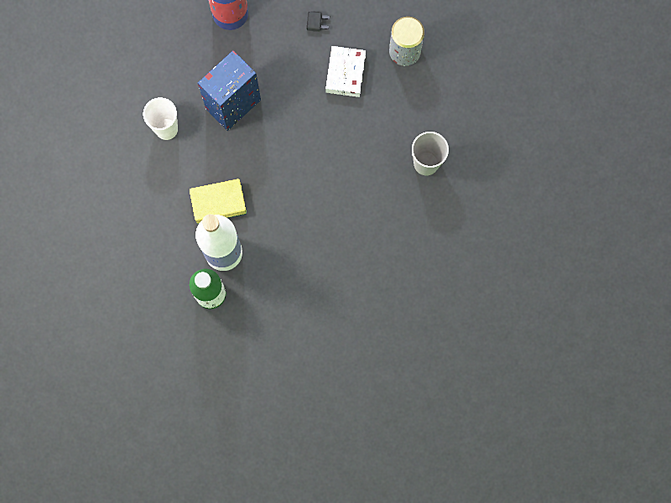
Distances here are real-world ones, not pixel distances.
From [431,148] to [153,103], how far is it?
56.7cm

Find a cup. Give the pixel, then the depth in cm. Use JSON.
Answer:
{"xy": [161, 117], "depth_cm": 277.7}

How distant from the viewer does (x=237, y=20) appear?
2.788 meters

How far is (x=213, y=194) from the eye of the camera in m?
2.726

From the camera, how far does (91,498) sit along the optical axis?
2.653m

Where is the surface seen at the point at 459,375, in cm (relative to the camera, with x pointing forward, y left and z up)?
(269.9, -24.6, -24.6)

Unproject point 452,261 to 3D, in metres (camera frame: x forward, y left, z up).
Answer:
(2.741, -0.237, -0.020)

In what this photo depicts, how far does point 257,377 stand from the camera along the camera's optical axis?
8.848ft

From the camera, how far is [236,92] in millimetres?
2622

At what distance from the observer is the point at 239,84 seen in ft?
8.589

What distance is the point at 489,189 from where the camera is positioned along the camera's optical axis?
2768 millimetres

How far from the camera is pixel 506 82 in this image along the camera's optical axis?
2810 millimetres

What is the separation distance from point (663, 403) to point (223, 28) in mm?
1179

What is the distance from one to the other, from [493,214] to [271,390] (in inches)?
22.62

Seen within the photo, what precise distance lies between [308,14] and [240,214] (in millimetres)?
445
